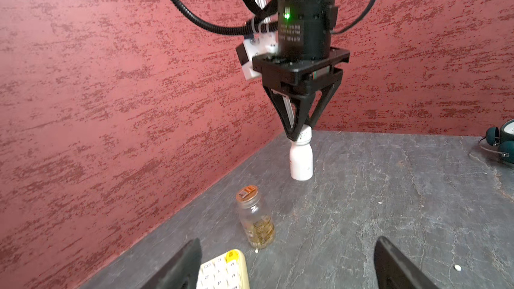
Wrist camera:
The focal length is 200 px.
<question>If the loose pill near (457,267) slid into the amber bottle near (255,219), which way would the amber bottle near (255,219) get knocked from the camera's view, left or right?</question>
<answer>left</answer>
<question>Is pulling the amber bottle near (255,219) to the right in the photo a way to move it away from the loose pill near (457,267)?</question>
<answer>no</answer>
<question>With scissors working up from the picture's bottom, which of the white bottle near (300,160) or the amber bottle near (255,219) do they reach first?</question>
<answer>the amber bottle</answer>
